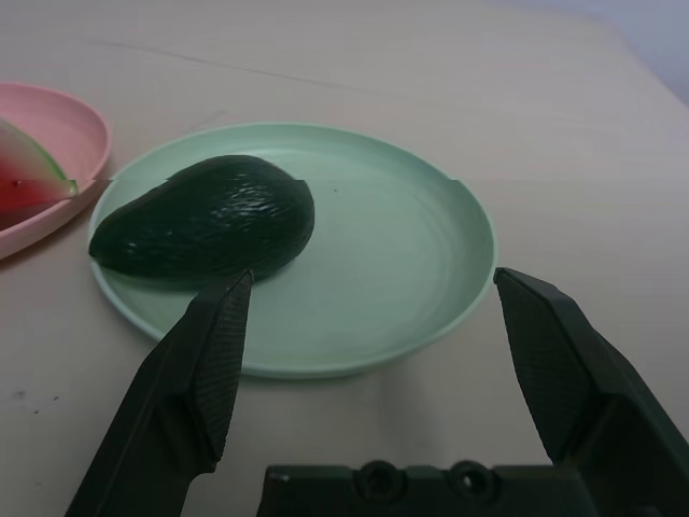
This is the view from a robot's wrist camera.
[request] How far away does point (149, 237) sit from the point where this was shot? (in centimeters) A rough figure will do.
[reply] 18
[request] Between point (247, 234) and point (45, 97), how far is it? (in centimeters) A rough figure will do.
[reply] 21
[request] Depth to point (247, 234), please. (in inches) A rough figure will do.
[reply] 8
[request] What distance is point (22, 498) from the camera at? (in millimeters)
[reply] 141
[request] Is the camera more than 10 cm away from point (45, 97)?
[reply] yes
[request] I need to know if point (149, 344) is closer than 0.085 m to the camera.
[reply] no
